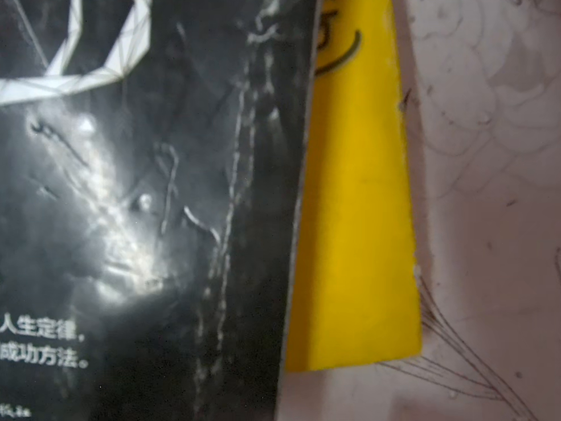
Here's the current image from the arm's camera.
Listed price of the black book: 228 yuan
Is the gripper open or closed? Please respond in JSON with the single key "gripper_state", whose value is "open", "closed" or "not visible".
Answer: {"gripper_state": "not visible"}
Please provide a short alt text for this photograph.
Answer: A black cover with white Chinese text partly overlaps a yellow item on a pale pinkish surface with line patterns.
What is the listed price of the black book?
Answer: The listed price of the black book is 228 yuan.
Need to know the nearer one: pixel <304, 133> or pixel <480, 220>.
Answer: Pretty sure it's pixel <304, 133>.
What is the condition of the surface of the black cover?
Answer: Creased and worn
